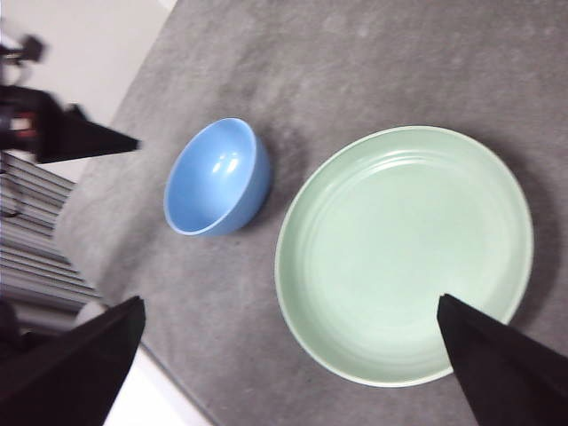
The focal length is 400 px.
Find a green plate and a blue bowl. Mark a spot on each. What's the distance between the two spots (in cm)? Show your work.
Green plate: at (414, 215), depth ≈ 31.9 cm
Blue bowl: at (217, 185), depth ≈ 48.4 cm
Difference across the image ≈ 19.1 cm
Depth difference = 48.4 − 31.9 = 16.5 cm
Distance = √(difference across the image² + depth difference²) = √(19.1² + 16.5²) = 25.2 cm
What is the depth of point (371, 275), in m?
0.32
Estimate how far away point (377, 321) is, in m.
0.30
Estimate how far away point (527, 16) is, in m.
0.33
